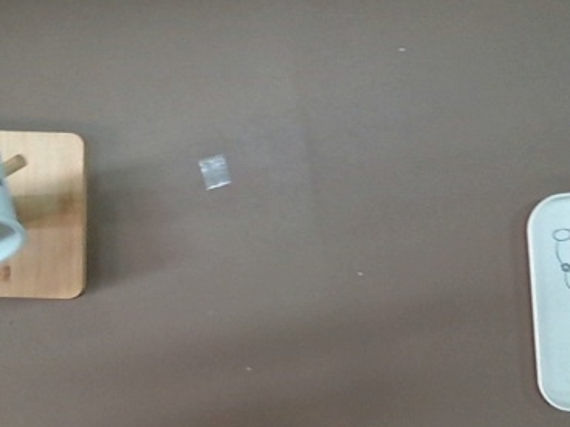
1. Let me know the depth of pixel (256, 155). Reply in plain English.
Estimated at 59 cm.
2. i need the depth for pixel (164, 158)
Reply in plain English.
I'd estimate 59 cm.
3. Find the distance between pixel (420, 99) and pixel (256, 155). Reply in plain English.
About 17 cm apart.
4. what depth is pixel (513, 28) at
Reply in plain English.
Approximately 60 cm.
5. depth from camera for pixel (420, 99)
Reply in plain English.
It's about 60 cm away.
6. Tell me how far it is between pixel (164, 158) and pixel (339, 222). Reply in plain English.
roughly 18 cm
